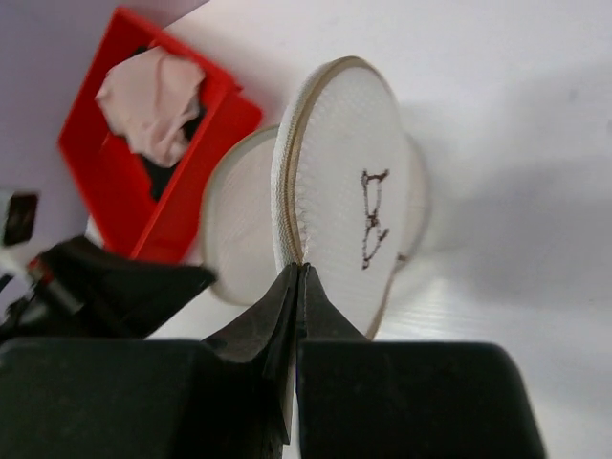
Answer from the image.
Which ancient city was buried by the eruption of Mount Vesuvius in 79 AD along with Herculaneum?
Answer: Pompeii
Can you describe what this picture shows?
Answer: A dark gripper is at a pale, rounded item with a tan edge and a dark mark on it, with another pale rounded item behind it, a red bin holding soft items, and a second dark device at the left, all over a white surface.
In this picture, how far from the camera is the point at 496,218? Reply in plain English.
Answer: Around 0.298 metres.
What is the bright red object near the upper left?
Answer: It is an open red bin with pink and black cloth-like items inside.
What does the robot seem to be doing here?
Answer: It seems to be picking up or handling a white, rounded item with its gripper.
